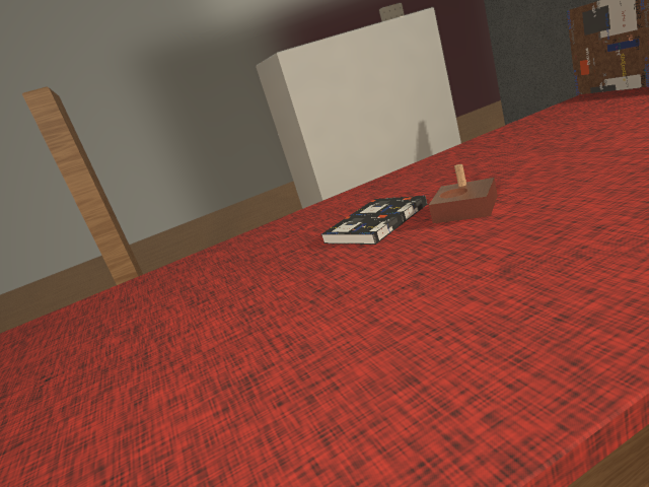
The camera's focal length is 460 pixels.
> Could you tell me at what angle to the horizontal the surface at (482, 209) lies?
Around 90 degrees.
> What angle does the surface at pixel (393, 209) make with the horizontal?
Around 0 degrees.
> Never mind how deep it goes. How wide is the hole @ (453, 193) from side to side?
Around 1.8 inches.
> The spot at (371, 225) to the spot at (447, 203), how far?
Around 5.1 inches.
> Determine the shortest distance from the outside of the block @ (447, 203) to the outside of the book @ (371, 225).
Around 1.4 inches.
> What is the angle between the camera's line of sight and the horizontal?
Around 18 degrees.
